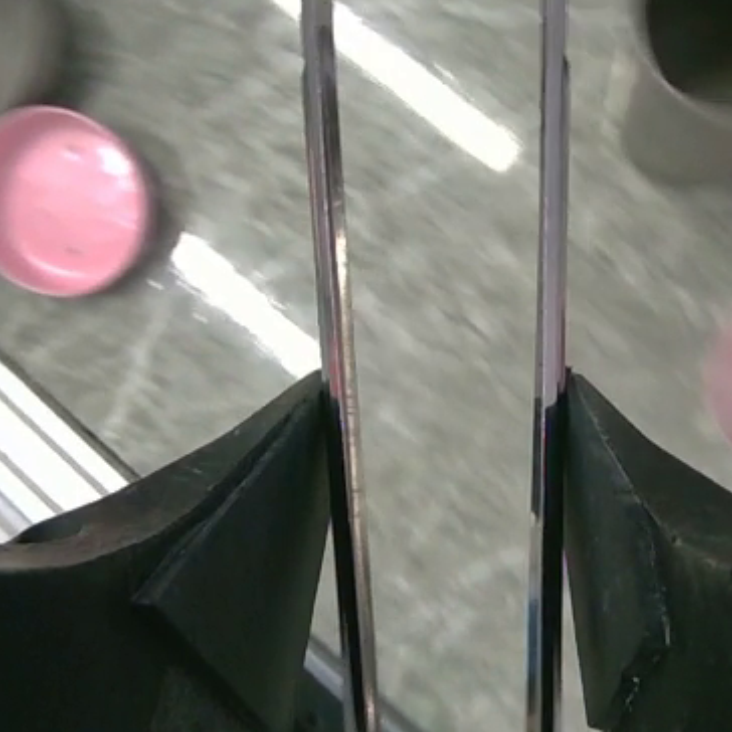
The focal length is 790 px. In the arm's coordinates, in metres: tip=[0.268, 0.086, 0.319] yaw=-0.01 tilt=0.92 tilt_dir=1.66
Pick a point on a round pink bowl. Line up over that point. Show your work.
Round pink bowl: pixel (53, 184)
Going straight down, the gripper lands at: (541, 343)
Offset right in the image ≈ -0.300 m
Offset up in the image ≈ 0.098 m
Image right, in the arm's axes = (cos(yaw), sin(yaw)) = (cos(-0.01), sin(-0.01)) = (1.000, -0.010)
Image up, in the arm's axes = (-sin(yaw), cos(yaw)) = (0.010, 1.000)
Move = offset right × image right + offset up × image up = -0.300 × (1.000, -0.010) + 0.098 × (0.010, 1.000) = (-0.299, 0.101) m
New position = tip + move = (0.268, 0.086) + (-0.299, 0.101) = (-0.031, 0.187) m
Length of the move = √((-0.299)² + 0.101²) = 0.316 m
Lined up before the move (within 0.02 m)? 0.316 ≥ 0.02, so no
